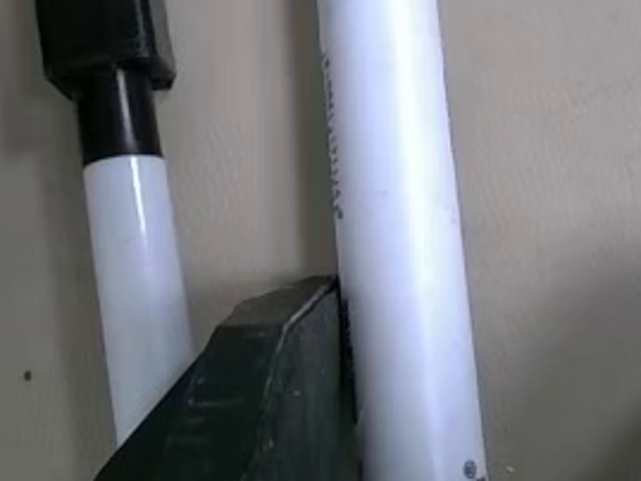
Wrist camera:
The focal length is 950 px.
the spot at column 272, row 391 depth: 7.5 centimeters
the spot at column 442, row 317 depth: 10.0 centimeters
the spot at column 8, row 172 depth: 11.9 centimeters
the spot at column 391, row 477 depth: 9.8 centimeters
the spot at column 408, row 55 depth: 10.7 centimeters
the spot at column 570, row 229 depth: 11.0 centimeters
